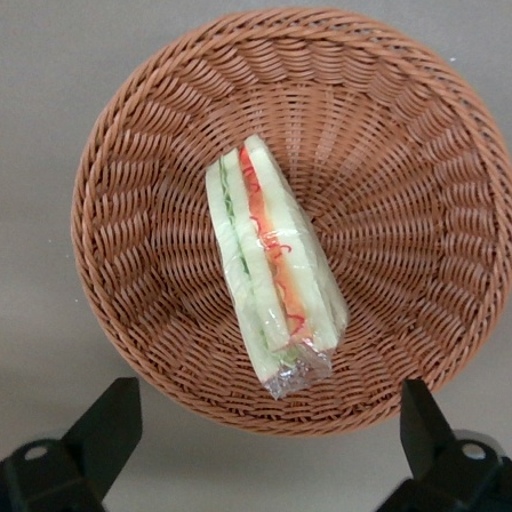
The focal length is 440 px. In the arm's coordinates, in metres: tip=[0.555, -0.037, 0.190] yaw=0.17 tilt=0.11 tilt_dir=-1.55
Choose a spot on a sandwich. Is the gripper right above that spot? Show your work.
Sandwich: pixel (272, 273)
Going straight down, the gripper lands at: (285, 304)
Offset right in the picture ≈ -0.008 m
Offset up in the picture ≈ 0.013 m
Picture right, in the arm's axes = (cos(yaw), sin(yaw)) = (cos(0.17), sin(0.17)) = (0.986, 0.169)
Picture up, in the arm's axes = (-sin(yaw), cos(yaw)) = (-0.169, 0.986)
Move = offset right × picture right + offset up × picture up = -0.008 × (0.986, 0.169) + 0.013 × (-0.169, 0.986) = (-0.010, 0.011) m
Target = tip + move = (0.555, -0.037) + (-0.010, 0.011) = (0.545, -0.026) m
Distance to move = √((-0.010)² + 0.011²) = 0.015 m
Lined up (within 0.02 m)? 0.015 < 0.02, so yes
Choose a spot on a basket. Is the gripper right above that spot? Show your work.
Basket: pixel (418, 192)
Going straight down, the gripper lands at: (285, 304)
Offset right in the picture ≈ 0.092 m
Offset up in the picture ≈ 0.043 m
Picture right, in the arm's axes = (cos(yaw), sin(yaw)) = (cos(0.17), sin(0.17)) = (0.986, 0.169)
Picture up, in the arm's axes = (-sin(yaw), cos(yaw)) = (-0.169, 0.986)
Move = offset right × picture right + offset up × picture up = 0.092 × (0.986, 0.169) + 0.043 × (-0.169, 0.986) = (0.083, 0.058) m
Target = tip + move = (0.555, -0.037) + (0.083, 0.058) = (0.638, 0.021) m
Distance to move = √(0.083² + 0.058²) = 0.101 m
Lined up (within 0.02 m)? 0.101 ≥ 0.02, so no
